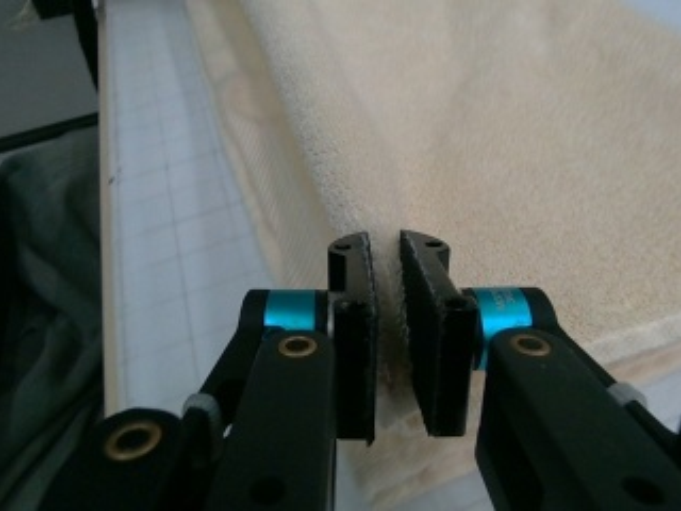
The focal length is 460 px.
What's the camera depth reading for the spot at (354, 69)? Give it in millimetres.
222 millimetres.
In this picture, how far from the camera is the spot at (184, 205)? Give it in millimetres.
201 millimetres.
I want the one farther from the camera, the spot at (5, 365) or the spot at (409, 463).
The spot at (5, 365).
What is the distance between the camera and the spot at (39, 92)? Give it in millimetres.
1504 millimetres.
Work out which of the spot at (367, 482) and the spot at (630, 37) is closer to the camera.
The spot at (367, 482).
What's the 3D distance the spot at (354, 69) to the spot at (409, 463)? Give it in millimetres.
181 millimetres.
